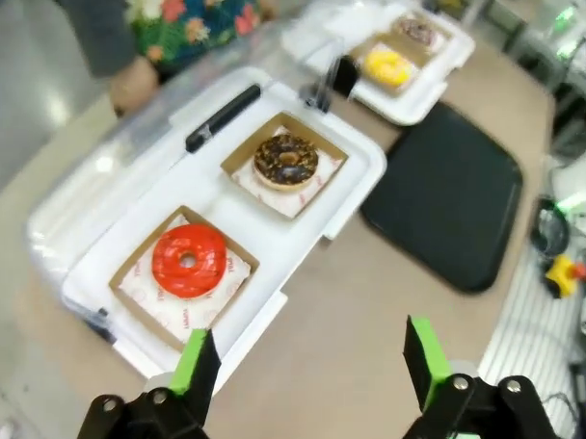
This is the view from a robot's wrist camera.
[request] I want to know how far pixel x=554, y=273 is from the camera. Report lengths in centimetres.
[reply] Estimated at 64.6 cm.
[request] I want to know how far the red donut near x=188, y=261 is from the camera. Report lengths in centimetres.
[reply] Estimated at 41.9 cm.
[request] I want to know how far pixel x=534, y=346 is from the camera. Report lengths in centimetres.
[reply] Estimated at 61.7 cm.
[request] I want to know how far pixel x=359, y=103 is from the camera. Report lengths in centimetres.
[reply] Estimated at 60.7 cm.
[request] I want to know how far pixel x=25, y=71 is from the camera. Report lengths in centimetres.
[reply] Estimated at 155.3 cm.
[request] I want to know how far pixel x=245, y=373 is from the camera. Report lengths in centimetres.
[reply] Estimated at 39.6 cm.
